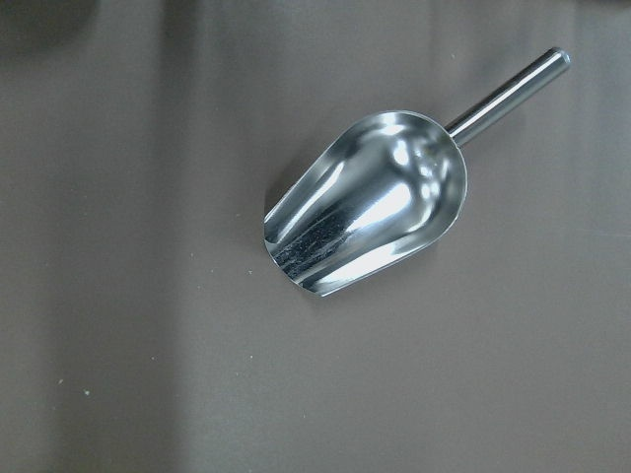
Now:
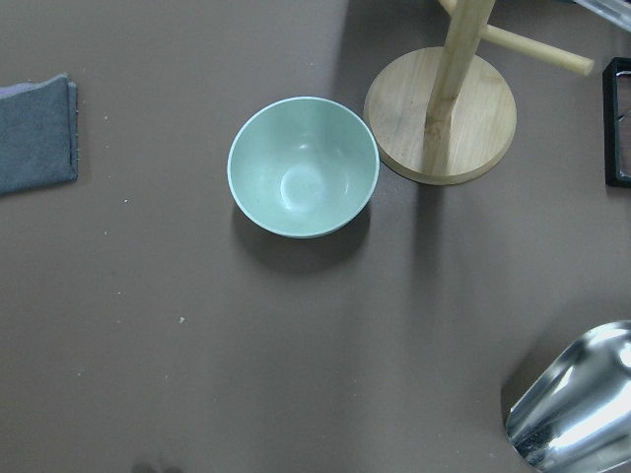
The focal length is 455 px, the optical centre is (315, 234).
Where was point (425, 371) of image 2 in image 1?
[173, 182]
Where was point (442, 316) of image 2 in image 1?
[195, 112]
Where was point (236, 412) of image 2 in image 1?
out of view
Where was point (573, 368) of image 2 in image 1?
[344, 163]
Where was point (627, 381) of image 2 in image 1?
[397, 181]
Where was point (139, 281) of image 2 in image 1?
out of view
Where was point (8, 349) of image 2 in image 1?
out of view
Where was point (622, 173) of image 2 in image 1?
out of view
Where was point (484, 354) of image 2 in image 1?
[247, 157]
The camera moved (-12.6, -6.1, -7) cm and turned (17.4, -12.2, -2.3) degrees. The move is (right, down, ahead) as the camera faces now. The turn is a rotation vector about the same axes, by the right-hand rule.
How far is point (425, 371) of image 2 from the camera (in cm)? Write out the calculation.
Match in image 1: (173, 182)
Lens distortion: small
Corrected for the turn = (173, 182) rotated by (-17.4, 12.2, 2.3) degrees = (273, 318)
Disparity in x = 273 - 425 = -152 px
Pixels from centre = 273 - 315 = -42 px
Depth = (focal length · move right - pixels from centre · move ahead) / disparity = (455 · (-12.6) - (-42) · (-7)) / (-152) = (-5733 - 294) / (-152) = -6027 / (-152) = 39.7 cm
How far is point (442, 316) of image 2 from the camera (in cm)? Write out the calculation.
Match in image 1: (195, 112)
Lens distortion: small
Corrected for the turn = (195, 112) rotated by (-17.4, 12.2, 2.3) degrees = (299, 252)
Disparity in x = 299 - 442 = -143 px
Pixels from centre = 299 - 315 = -16 px
Depth = (focal length · move right - pixels from centre · move ahead) / disparity = (455 · (-12.6) - (-16) · (-7)) / (-143) = (-5733 - 112) / (-143) = -5845 / (-143) = 40.9 cm
